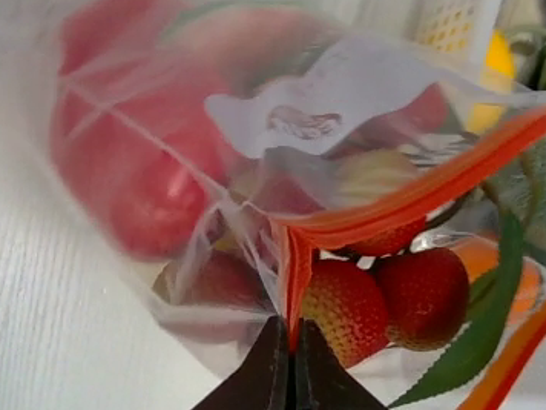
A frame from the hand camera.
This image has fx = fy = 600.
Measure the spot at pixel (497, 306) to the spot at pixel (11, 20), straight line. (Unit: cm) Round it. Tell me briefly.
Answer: Just about 27 centimeters.
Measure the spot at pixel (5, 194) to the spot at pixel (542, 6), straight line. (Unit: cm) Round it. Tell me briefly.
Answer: Just about 39 centimeters.
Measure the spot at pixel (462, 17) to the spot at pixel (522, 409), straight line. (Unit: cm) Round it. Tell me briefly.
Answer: Just about 28 centimeters.
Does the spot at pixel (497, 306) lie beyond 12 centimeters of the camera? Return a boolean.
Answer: True
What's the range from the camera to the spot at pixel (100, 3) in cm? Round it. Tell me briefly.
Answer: About 33 centimeters.
